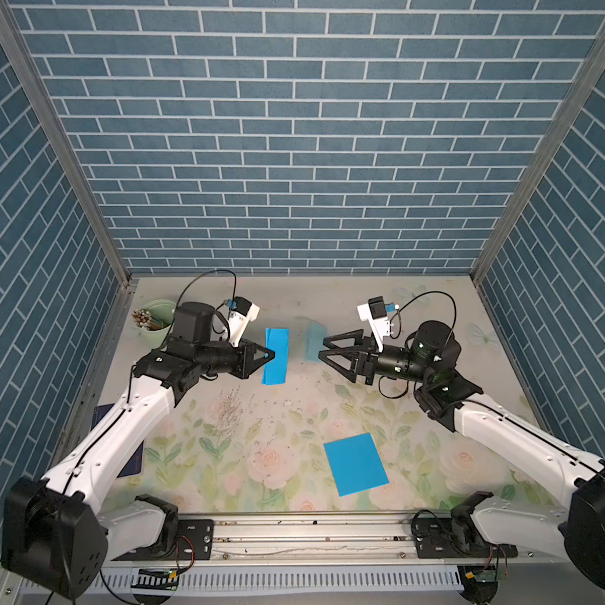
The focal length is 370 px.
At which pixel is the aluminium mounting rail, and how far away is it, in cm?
(377, 538), 77.1 cm
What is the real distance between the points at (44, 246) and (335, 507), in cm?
88.1
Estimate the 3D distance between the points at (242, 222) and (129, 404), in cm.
70.9
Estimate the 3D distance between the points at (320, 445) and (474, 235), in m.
0.79
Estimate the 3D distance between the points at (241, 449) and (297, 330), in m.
0.38
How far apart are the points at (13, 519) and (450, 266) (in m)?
1.25
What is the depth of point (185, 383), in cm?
57.1
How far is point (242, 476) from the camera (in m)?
0.83
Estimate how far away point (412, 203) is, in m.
1.06
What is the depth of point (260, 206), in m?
1.06
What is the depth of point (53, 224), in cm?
89.4
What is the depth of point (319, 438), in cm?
89.2
